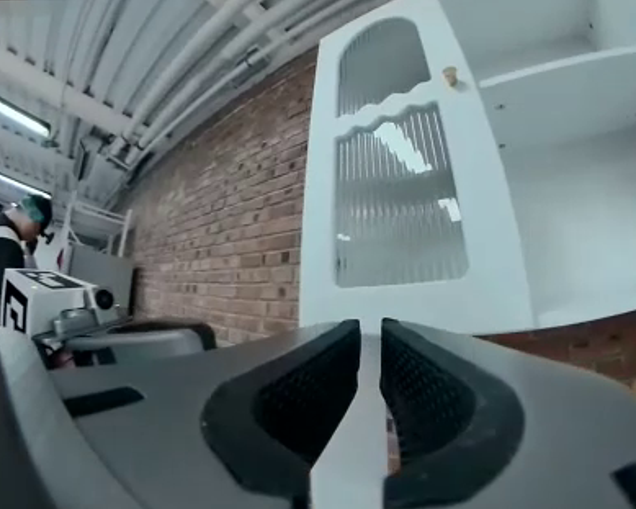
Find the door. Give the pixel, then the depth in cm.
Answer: column 401, row 180, 31.4 cm
